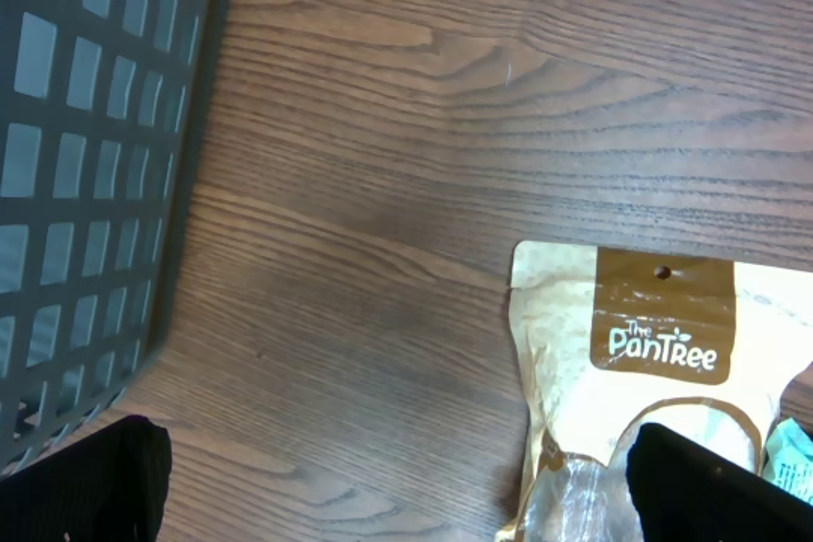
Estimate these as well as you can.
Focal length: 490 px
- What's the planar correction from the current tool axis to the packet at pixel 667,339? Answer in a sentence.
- To line the gripper up with the packet at pixel 667,339 in its own frame, it should move 13.9 cm right and 6.7 cm down.
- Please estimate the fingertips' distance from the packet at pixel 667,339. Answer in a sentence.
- The gap between the jaw tips and the packet at pixel 667,339 is about 20.5 cm.
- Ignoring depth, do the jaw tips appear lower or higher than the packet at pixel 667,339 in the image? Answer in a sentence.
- In the image, the jaw tips appear lower than the packet at pixel 667,339.
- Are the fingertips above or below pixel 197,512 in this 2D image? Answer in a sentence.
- The fingertips appear above pixel 197,512 in the 2D image.
